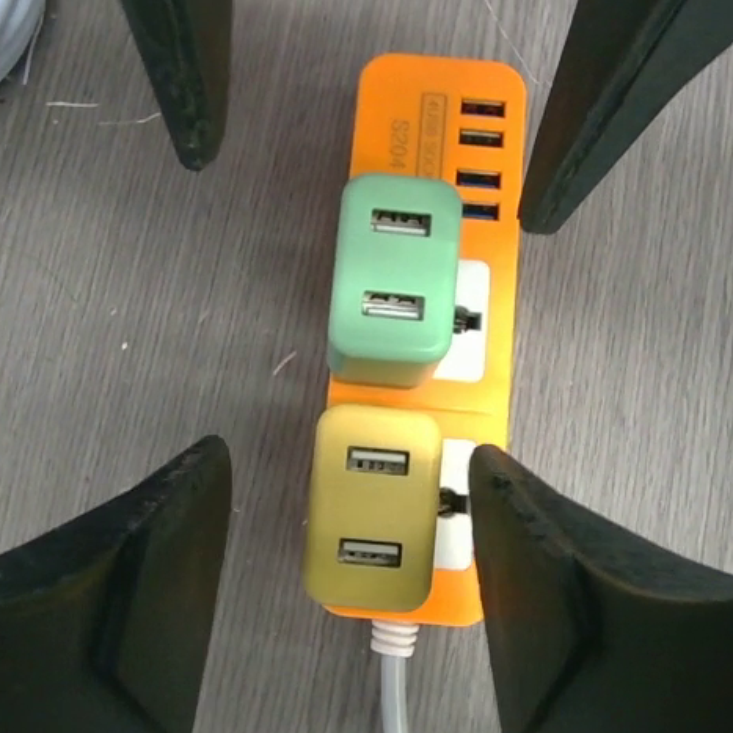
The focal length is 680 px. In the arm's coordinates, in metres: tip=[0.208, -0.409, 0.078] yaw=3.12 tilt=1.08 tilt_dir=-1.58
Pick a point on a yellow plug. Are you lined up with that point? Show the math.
Yellow plug: at (380, 441)
Spot straight below the gripper: (347, 456)
Offset right in the image ≈ 0.007 m
Offset up in the image ≈ 0.002 m
Image right, in the arm's axes = (cos(yaw), sin(yaw)) = (cos(3.12), sin(3.12)) = (-1.000, 0.022)
Image up, in the arm's axes = (-sin(yaw), cos(yaw)) = (-0.022, -1.000)
Move = offset right × image right + offset up × image up = 0.007 × (-1.000, 0.022) + 0.002 × (-0.022, -1.000) = (-0.007, -0.002) m
New position = tip + move = (0.208, -0.409) + (-0.007, -0.002) = (0.201, -0.411) m
Distance to move = √((-0.007)² + (-0.002)²) = 0.007 m
Lined up (within 0.02 m)? 0.007 < 0.02, so yes
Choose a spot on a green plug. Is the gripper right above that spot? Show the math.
Green plug: at (399, 233)
Spot straight below the gripper: (347, 456)
Offset right in the image ≈ 0.010 m
Offset up in the image ≈ 0.044 m
Image right, in the arm's axes = (cos(yaw), sin(yaw)) = (cos(3.12), sin(3.12)) = (-1.000, 0.022)
Image up, in the arm's axes = (-sin(yaw), cos(yaw)) = (-0.022, -1.000)
Move = offset right × image right + offset up × image up = 0.010 × (-1.000, 0.022) + 0.044 × (-0.022, -1.000) = (-0.011, -0.044) m
New position = tip + move = (0.208, -0.409) + (-0.011, -0.044) = (0.197, -0.453) m
Distance to move = √((-0.011)² + (-0.044)²) = 0.045 m
Lined up (within 0.02 m)? 0.045 ≥ 0.02, so no
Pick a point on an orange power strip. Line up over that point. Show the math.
Orange power strip: at (440, 110)
Spot straight below the gripper: (347, 456)
Offset right in the image ≈ 0.025 m
Offset up in the image ≈ 0.100 m
Image right, in the arm's axes = (cos(yaw), sin(yaw)) = (cos(3.12), sin(3.12)) = (-1.000, 0.022)
Image up, in the arm's axes = (-sin(yaw), cos(yaw)) = (-0.022, -1.000)
Move = offset right × image right + offset up × image up = 0.025 × (-1.000, 0.022) + 0.100 × (-0.022, -1.000) = (-0.027, -0.099) m
New position = tip + move = (0.208, -0.409) + (-0.027, -0.099) = (0.181, -0.508) m
Distance to move = √((-0.027)² + (-0.099)²) = 0.103 m
Lined up to begin with (within 0.02 m)? 0.103 ≥ 0.02, so no
